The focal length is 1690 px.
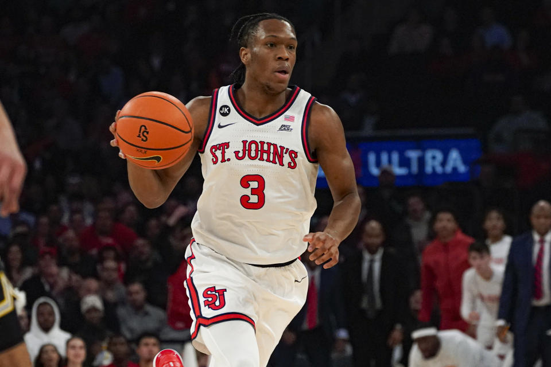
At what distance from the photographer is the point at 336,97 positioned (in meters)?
24.6

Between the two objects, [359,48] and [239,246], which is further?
[359,48]

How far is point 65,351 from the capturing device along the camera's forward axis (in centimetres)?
1565

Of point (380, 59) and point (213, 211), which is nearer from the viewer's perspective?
point (213, 211)

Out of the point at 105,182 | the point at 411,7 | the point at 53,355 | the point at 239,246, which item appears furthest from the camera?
the point at 411,7

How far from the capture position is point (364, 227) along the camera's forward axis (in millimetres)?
16522

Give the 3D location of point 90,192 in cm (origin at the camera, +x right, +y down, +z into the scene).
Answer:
(-240, 12, 2204)

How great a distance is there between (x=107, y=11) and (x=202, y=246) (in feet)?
71.2

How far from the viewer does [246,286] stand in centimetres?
801

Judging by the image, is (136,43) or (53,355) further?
(136,43)

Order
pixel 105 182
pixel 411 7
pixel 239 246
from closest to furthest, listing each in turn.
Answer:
pixel 239 246 → pixel 105 182 → pixel 411 7

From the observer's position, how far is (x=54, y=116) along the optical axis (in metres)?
25.6

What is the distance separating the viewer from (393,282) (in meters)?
16.3

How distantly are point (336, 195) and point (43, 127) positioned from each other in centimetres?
1719

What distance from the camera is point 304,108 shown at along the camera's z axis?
855 centimetres

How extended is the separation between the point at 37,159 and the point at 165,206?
308 centimetres

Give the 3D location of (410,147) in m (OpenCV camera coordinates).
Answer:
(1.66, -0.44, 20.81)

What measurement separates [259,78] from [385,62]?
55.8 ft

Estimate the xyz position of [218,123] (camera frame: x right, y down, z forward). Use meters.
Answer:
(-0.28, -0.30, 8.45)

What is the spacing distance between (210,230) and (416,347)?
7154mm

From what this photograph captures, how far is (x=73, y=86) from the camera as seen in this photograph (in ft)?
87.9

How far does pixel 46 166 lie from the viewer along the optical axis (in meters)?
23.6

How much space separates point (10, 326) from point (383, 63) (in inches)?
803
